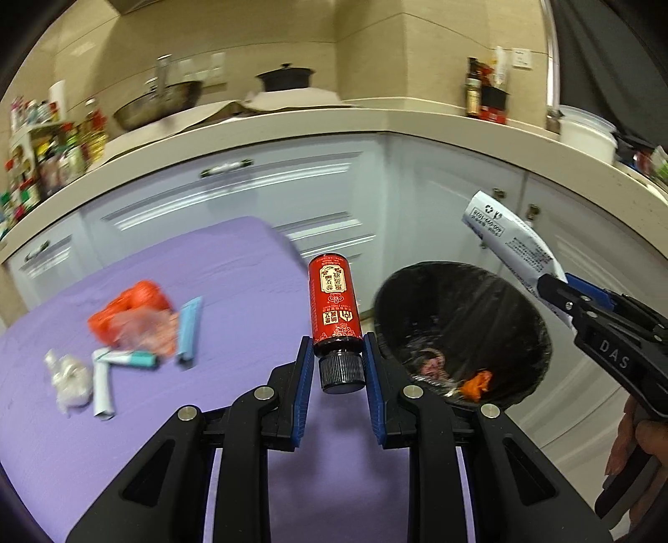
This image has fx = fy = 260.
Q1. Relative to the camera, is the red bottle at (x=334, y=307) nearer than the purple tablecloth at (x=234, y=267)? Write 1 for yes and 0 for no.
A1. 1

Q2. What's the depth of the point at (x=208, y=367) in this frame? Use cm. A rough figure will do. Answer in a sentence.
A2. The distance between the lens and the point at (x=208, y=367) is 18 centimetres.

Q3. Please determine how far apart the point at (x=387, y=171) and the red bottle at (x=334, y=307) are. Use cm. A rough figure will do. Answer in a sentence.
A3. The point at (x=387, y=171) and the red bottle at (x=334, y=307) are 64 centimetres apart.

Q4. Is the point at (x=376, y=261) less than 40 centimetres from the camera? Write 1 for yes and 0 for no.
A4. 0

